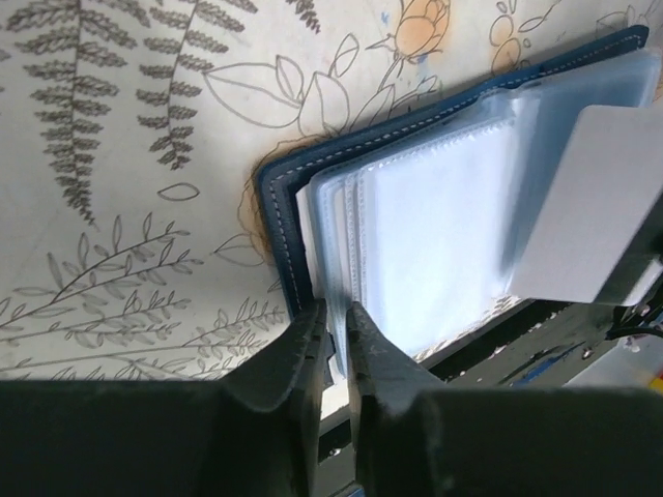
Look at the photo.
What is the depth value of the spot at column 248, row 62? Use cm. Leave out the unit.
9.9
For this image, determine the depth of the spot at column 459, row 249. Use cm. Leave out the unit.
15.8
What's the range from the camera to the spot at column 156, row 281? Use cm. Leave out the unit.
11.6
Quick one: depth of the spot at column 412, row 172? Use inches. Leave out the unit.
4.9
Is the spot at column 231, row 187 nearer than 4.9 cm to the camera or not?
No
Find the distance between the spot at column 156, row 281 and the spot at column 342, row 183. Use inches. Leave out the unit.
2.1
